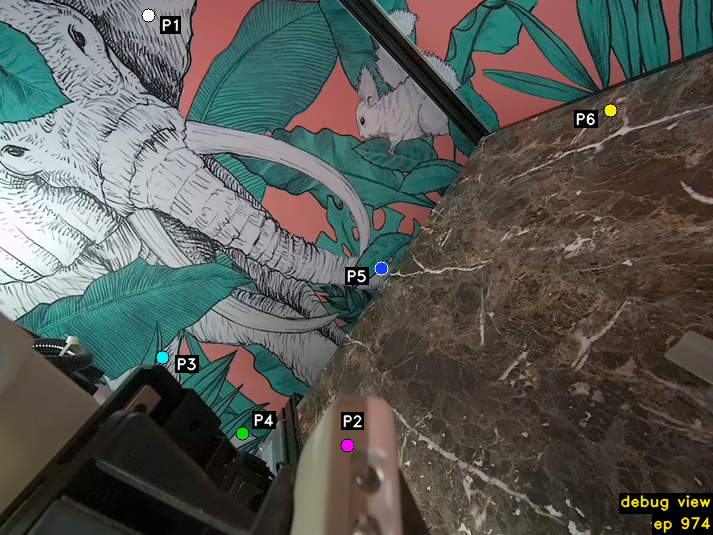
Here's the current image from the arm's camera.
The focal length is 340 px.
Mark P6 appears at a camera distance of 19.1in.
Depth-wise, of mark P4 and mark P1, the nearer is mark P1.
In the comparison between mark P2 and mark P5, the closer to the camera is mark P2.
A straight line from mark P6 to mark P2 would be 22.9in long.
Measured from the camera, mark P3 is 28.1in away.
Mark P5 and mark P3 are 21.1in apart.
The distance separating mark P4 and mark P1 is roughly 33.2in.
